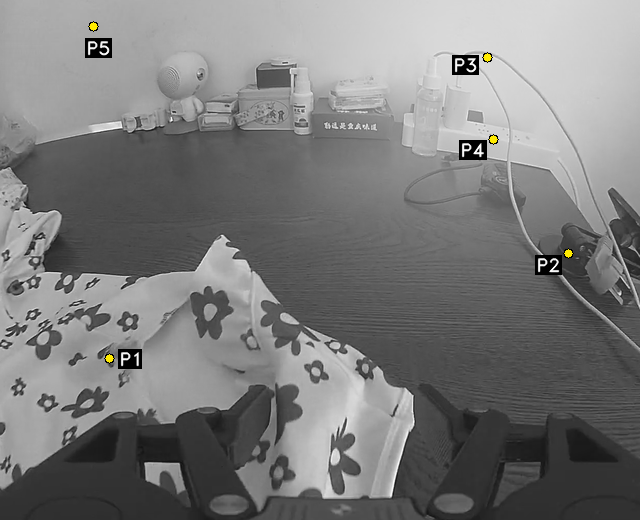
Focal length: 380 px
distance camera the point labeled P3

roughly 47.8 cm

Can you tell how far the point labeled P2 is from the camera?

roughly 28.0 cm

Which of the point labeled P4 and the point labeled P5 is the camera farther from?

the point labeled P5

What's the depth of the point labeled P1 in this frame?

roughly 20.4 cm

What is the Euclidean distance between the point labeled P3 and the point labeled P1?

roughly 59.0 cm

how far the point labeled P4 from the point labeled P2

roughly 22.8 cm

